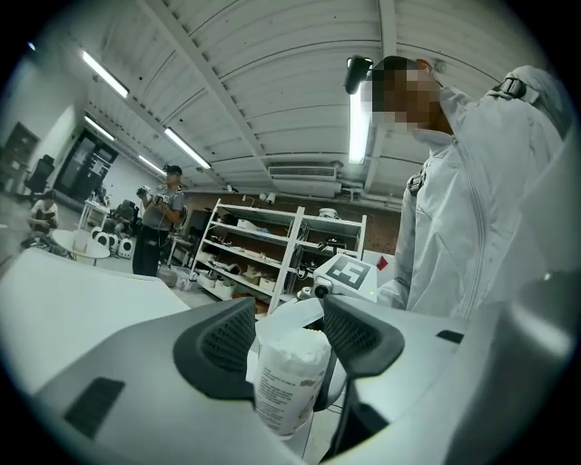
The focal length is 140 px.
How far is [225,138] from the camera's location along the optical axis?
2453 mm

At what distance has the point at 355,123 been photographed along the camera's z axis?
1246 mm

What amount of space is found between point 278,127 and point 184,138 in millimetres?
2539

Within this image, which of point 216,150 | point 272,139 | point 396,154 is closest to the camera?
point 396,154

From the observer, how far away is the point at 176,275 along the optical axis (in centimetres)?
220.3

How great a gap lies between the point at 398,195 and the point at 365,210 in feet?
3.02

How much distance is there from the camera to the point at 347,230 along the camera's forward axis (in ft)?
8.02

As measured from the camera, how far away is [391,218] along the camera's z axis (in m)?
2.65

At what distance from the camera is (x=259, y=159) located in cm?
261.6

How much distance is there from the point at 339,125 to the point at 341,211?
178.7 cm

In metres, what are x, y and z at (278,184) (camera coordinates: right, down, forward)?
(-0.285, -1.061, 3.160)

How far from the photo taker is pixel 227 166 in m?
3.50

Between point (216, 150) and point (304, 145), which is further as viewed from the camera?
point (216, 150)

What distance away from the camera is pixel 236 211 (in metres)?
3.19

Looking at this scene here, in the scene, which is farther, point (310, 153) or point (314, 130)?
point (310, 153)

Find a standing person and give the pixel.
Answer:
(159,227)

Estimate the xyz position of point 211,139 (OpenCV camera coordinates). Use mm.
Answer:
(-1785, -2037, 2533)

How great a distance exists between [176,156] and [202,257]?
3.45 meters
